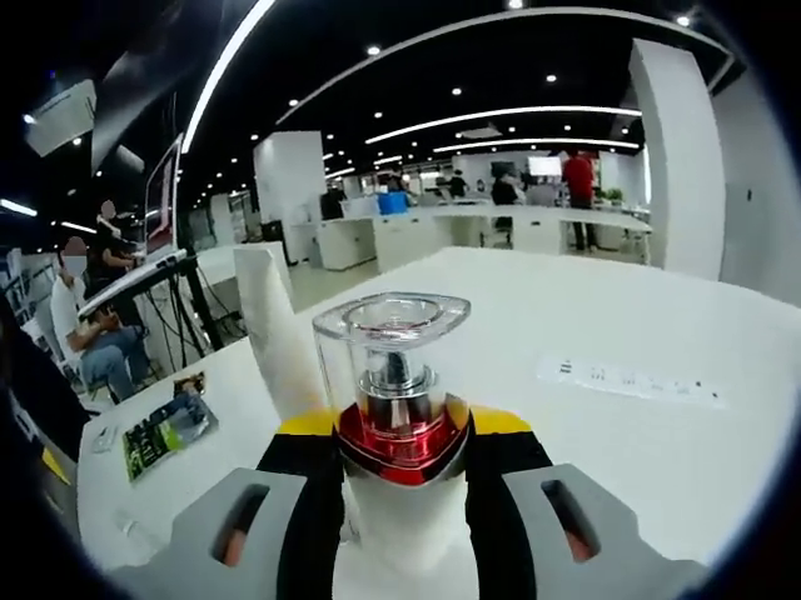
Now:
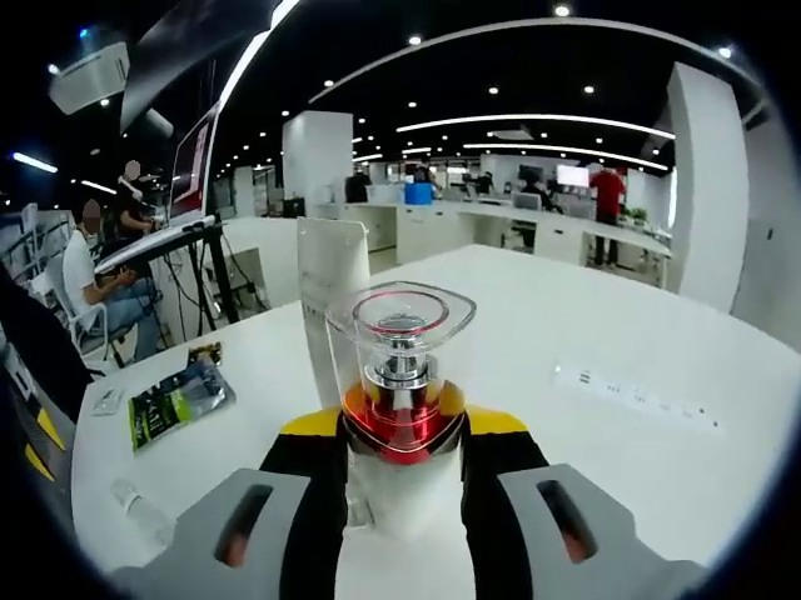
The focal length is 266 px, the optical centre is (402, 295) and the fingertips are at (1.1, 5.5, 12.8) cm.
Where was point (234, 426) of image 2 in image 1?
[221, 451]
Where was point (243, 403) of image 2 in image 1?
[227, 428]
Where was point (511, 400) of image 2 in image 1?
[505, 400]
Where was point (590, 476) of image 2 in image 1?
[592, 475]
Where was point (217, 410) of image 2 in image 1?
[203, 437]
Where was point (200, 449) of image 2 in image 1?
[190, 475]
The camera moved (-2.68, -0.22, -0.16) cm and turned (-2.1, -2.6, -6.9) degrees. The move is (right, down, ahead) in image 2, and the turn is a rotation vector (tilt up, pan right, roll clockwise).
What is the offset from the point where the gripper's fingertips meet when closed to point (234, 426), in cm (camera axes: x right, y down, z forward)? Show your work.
In image 1: (221, 451)
Lens distortion: too large to triangulate
Depth ≈ 19.9 cm
Right of the camera ≈ -16.6 cm
Down from the camera ≈ 13.0 cm
From the fingertips = (right, down, depth) - fingertips = (-16.6, 13.0, 19.9) - (1.1, 5.5, 12.8) = (-17.7, 7.5, 7.1) cm
If I closed now, would that point be between the fingertips? no
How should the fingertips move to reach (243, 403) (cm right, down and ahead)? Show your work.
In image 1: (227, 428)
Lens distortion: too large to triangulate
Depth ≈ 23.1 cm
Right of the camera ≈ -17.2 cm
Down from the camera ≈ 11.7 cm
From the fingertips = (right, down, depth) - fingertips = (-17.2, 11.7, 23.1) - (1.1, 5.5, 12.8) = (-18.3, 6.2, 10.3) cm
If I closed now, would that point be between the fingertips? no
